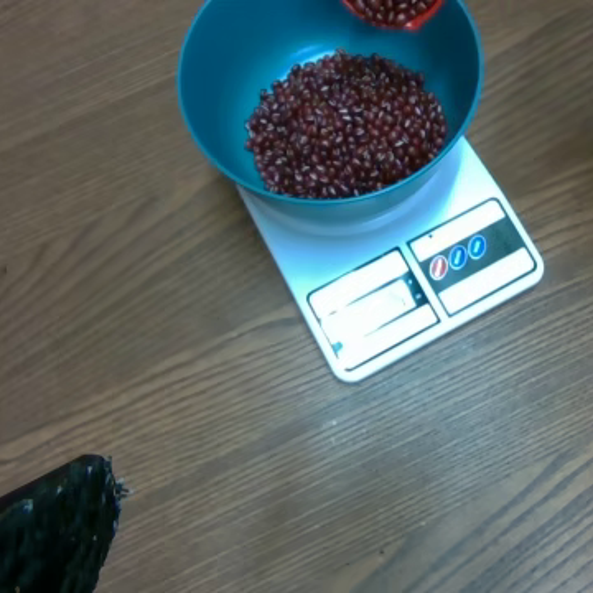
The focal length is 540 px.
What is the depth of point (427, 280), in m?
0.344
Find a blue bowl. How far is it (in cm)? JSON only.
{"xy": [252, 38], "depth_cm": 33.6}
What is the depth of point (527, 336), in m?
0.350
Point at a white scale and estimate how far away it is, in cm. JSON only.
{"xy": [396, 272], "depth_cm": 34.4}
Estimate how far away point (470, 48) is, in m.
0.298
